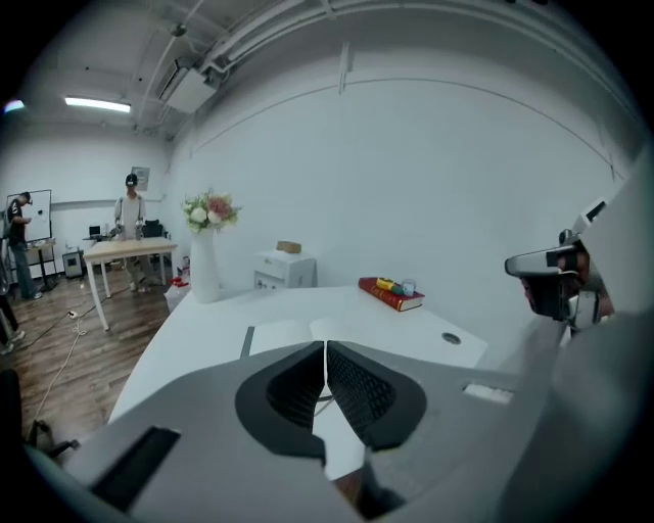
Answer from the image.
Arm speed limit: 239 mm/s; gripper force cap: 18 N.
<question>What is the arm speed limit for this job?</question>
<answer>239 mm/s</answer>
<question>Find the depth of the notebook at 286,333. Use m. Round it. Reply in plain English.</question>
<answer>0.38m or so.</answer>
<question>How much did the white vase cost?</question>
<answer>The photo can't show that.</answer>
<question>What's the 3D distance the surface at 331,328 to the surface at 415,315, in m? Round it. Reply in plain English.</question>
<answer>I'd say 0.36m.</answer>
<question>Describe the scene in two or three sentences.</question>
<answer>A white table stands near a plain wall, with a vase of flowers, an open book and a red book with small items on it. On the left, people are standing in a room with a wooden floor, near a light wooden table. Dark gripper jaws are in the foreground.</answer>
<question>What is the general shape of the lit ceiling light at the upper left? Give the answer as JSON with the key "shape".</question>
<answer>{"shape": "long rectangle"}</answer>
